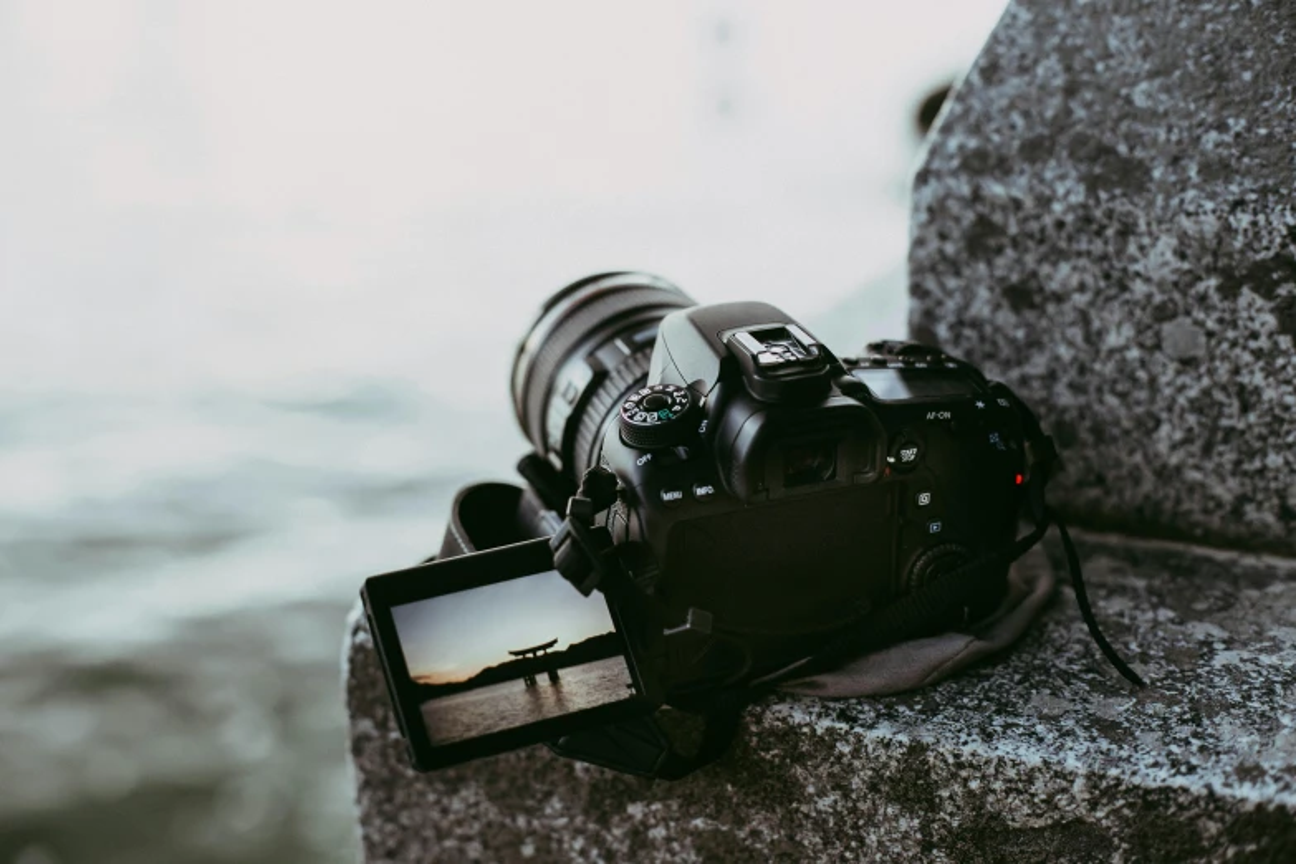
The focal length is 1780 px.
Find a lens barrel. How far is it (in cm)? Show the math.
Location: (588, 361)
Edges: (537, 451), (638, 273)
Apparent size = √((638 − 537)² + (451 − 273)²) = 205 px
Actual size ≈ 7.3 cm
Distance from the camera = focal length × actual size ÷ apparent size = 1780 × 7.3 ÷ 205 = 63.4 cm
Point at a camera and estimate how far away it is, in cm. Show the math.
Location: (700, 530)
Edges: (376, 643), (1025, 411)
Apparent size = √((1025 − 376)² + (643 − 411)²) = 689 px
Actual size ≈ 20.5 cm
Distance from the camera = focal length × actual size ÷ apparent size = 1780 × 20.5 ÷ 689 = 53.0 cm
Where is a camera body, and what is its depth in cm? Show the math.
Location: (798, 485)
Edges: (613, 535), (1020, 429)
Apparent size = √((1020 − 613)² + (535 − 429)²) = 421 px
Actual size ≈ 12.6 cm
Distance from the camera = focal length × actual size ÷ apparent size = 1780 × 12.6 ÷ 421 = 53.3 cm
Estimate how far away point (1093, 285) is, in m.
0.631
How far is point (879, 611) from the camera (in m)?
0.548
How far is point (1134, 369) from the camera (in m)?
0.629
